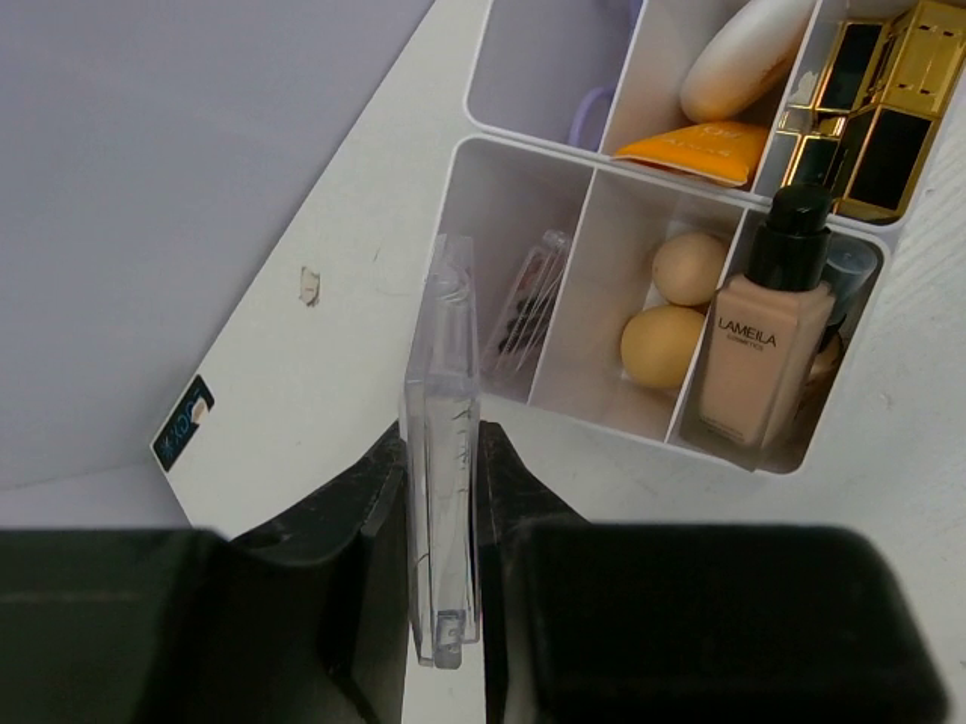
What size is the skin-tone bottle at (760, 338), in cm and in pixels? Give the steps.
Real size ≈ 10.0 cm
Edges: (720, 453), (815, 186)
Apparent size = √((815 − 720)² + (453 − 186)²) = 283 px
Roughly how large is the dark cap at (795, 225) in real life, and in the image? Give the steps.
Real size ≈ 3.4 cm
Edges: (779, 290), (806, 185)
Apparent size = √((806 − 779)² + (290 − 185)²) = 108 px
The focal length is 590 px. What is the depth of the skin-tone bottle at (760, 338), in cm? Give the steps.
Distance from the camera = focal length × real size / apparent size = 590 × 10.0 / 283 = 20.8 cm
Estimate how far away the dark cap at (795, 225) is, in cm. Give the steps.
Distance from the camera = focal length × real size / apparent size = 590 × 3.4 / 108 = 18.6 cm
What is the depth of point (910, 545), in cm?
26.3
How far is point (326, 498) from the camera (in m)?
0.094
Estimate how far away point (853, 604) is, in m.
0.031
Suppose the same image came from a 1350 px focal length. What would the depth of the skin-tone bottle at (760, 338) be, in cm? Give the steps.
Distance from the camera = focal length × real size / apparent size = 1350 × 10.0 / 283 = 47.7 cm
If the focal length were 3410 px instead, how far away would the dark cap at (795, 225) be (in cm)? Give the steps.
Distance from the camera = focal length × real size / apparent size = 3410 × 3.4 / 108 = 107.4 cm
